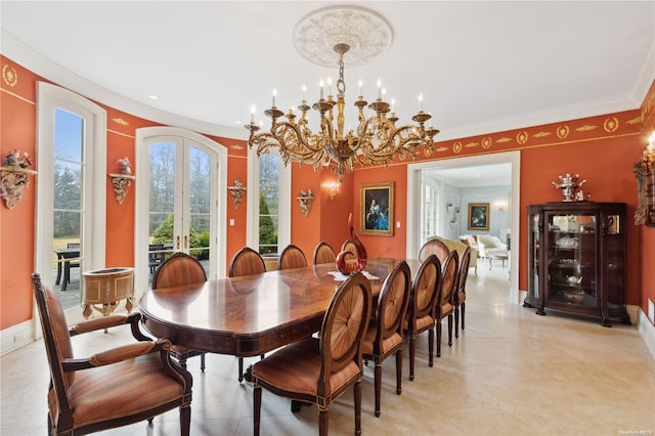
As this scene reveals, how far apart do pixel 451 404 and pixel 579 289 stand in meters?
3.05

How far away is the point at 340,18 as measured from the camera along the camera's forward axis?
224cm

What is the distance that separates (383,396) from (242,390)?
1.04 metres

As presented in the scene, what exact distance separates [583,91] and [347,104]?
2686mm

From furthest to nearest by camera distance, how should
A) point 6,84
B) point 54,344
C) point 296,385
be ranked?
point 6,84 > point 296,385 > point 54,344

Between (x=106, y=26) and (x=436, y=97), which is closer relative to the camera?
(x=106, y=26)

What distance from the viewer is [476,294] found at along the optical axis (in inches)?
209

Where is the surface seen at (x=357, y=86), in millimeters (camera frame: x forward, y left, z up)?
(3436, -331, 1443)

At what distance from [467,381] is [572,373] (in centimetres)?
93

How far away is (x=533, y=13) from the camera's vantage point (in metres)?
2.19

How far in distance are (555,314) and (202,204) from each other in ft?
17.5

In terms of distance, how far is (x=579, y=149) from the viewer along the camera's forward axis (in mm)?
4098

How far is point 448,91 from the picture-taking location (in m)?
3.54

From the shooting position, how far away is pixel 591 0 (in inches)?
80.9

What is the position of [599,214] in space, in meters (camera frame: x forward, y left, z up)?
(3.74, -3.25, 0.04)

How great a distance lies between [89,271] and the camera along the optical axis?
11.7 feet

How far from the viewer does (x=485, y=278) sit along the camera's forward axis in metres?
6.70

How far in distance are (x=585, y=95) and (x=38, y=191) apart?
5988mm

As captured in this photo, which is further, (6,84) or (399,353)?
(6,84)

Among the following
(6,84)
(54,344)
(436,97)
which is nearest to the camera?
(54,344)

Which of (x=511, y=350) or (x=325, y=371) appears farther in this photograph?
(x=511, y=350)

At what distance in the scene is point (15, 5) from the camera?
2.21 meters

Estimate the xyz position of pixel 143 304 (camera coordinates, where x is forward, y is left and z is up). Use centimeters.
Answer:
(194, 114, -54)
